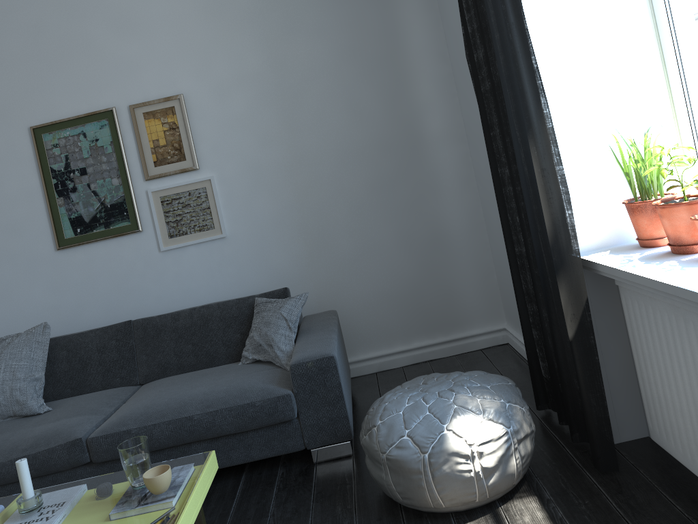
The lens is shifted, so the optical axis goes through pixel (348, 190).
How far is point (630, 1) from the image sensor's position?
93.3 inches

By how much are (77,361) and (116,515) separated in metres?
7.96

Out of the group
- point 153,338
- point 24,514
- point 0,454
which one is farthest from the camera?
point 153,338

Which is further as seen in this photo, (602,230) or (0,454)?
(0,454)

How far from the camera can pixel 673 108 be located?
2.37m

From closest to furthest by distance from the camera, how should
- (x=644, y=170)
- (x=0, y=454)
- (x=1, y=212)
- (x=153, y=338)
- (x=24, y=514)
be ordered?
(x=24, y=514) → (x=644, y=170) → (x=0, y=454) → (x=153, y=338) → (x=1, y=212)

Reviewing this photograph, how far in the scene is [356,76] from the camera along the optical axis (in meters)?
3.90

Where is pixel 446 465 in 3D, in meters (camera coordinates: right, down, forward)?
(0.34, 0.95, 2.08)

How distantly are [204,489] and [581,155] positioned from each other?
1.83m

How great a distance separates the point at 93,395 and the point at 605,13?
3208mm

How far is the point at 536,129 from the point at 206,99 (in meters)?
2.39

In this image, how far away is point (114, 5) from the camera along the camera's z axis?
388 cm

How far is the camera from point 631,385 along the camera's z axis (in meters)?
2.38

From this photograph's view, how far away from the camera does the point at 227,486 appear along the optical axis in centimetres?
275

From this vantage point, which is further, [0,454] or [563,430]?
[0,454]

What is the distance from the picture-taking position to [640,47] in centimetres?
237

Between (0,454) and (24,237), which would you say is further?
(24,237)

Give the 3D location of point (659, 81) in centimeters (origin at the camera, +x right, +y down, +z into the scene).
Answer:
(123, -43, 237)

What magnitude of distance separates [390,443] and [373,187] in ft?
6.46

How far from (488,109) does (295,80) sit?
1590mm

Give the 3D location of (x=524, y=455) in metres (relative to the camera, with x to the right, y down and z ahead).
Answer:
(0.64, 0.96, 2.18)

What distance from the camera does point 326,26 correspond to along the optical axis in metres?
3.90

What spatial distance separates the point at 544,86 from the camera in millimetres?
2367
